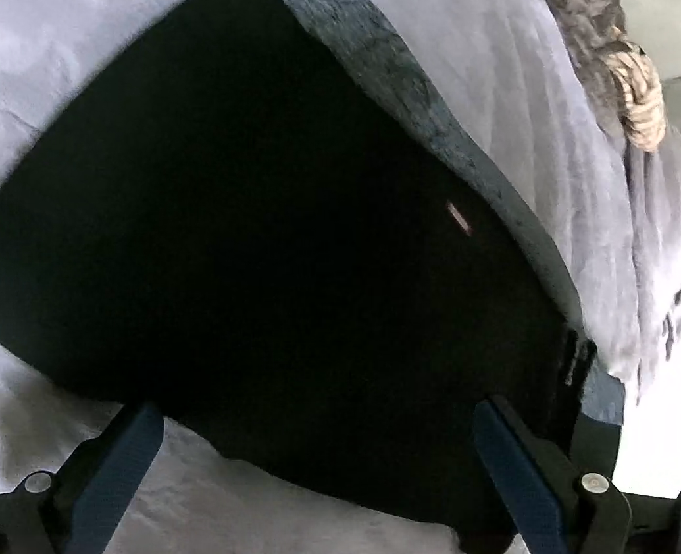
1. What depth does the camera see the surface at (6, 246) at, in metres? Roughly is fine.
The camera is 0.09 m from the surface at (6, 246).
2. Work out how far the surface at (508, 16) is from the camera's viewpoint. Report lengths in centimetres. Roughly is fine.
I'd say 32 cm.
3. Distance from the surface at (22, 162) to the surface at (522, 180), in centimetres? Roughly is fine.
I get 31 cm.
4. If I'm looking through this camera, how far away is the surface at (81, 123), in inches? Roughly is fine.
Close to 4 in.
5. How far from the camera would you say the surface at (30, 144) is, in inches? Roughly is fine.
Approximately 4 in.
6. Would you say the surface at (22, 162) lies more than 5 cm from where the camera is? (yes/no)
yes
